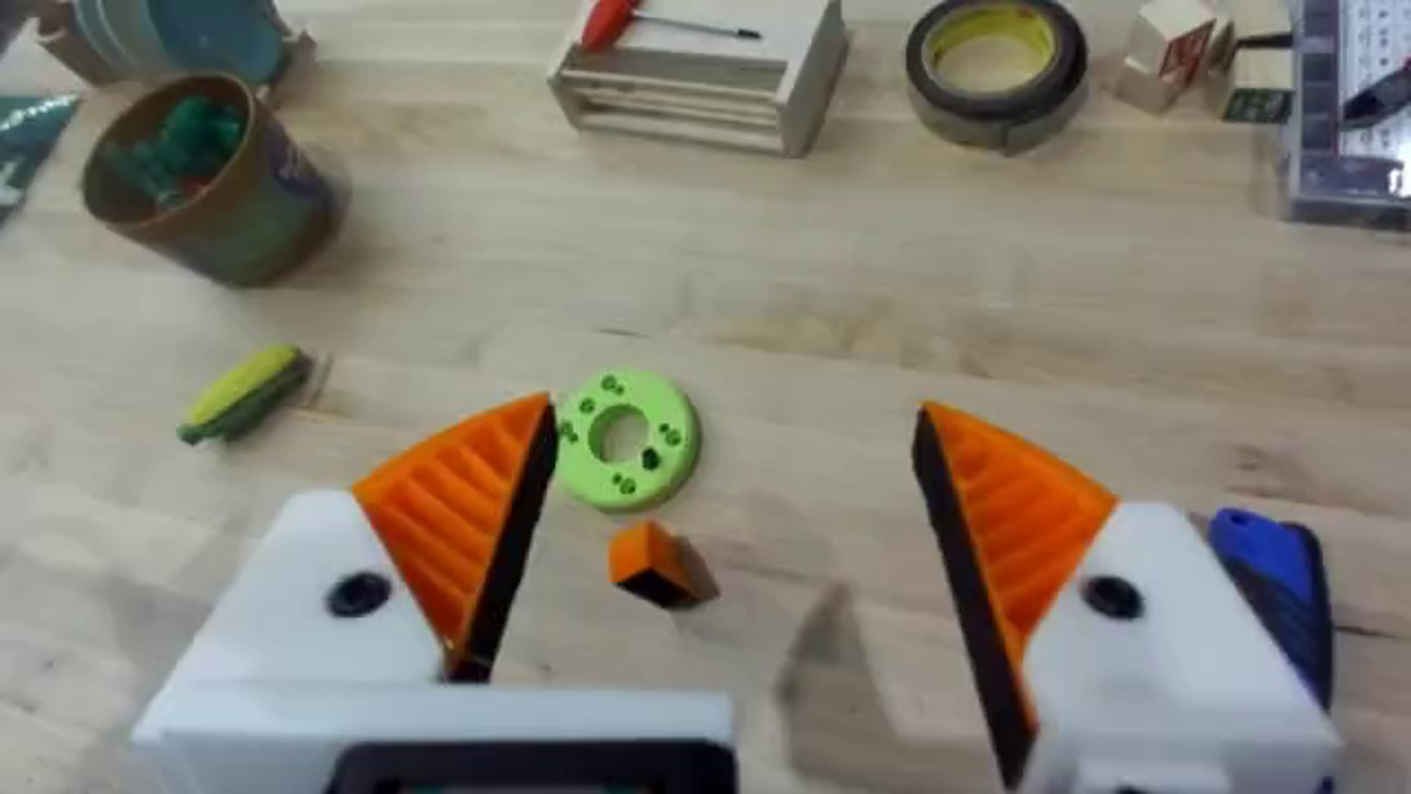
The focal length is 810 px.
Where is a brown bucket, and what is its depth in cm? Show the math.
Position in the image: (252, 223)
Edges: (128, 109), (287, 268)
Size in the image = sqrt((287 - 128)^2 + (268 - 109)^2) = 225 px
True size ≈ 16.0 cm
Depth = focal length * true size / size in the image = 810 * 16.0 / 225 = 57.6 cm
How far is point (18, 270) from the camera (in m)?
0.704
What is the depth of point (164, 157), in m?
0.577
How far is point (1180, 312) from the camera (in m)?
0.446
